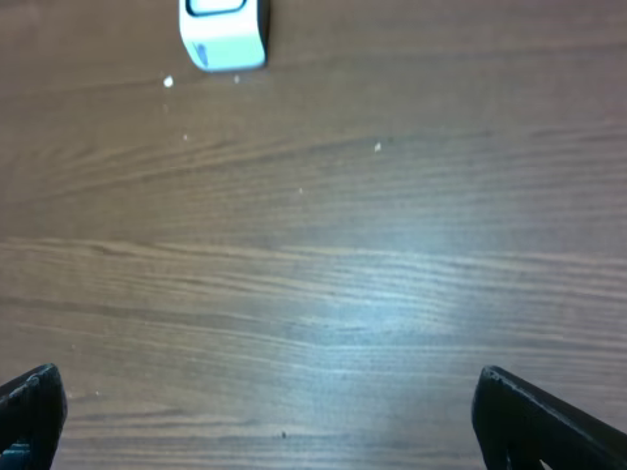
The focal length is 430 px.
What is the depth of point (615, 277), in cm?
33.8
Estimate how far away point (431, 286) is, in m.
0.374
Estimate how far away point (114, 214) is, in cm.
49.1
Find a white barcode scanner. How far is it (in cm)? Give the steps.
Pixel: (222, 24)
Endpoints: (182, 35), (265, 35)
Size in the image = 265 - 182 = 83 px
Real size ≈ 9.2 cm
Distance = focal length × real size / size in the image = 430 × 9.2 / 83 = 47.7 cm
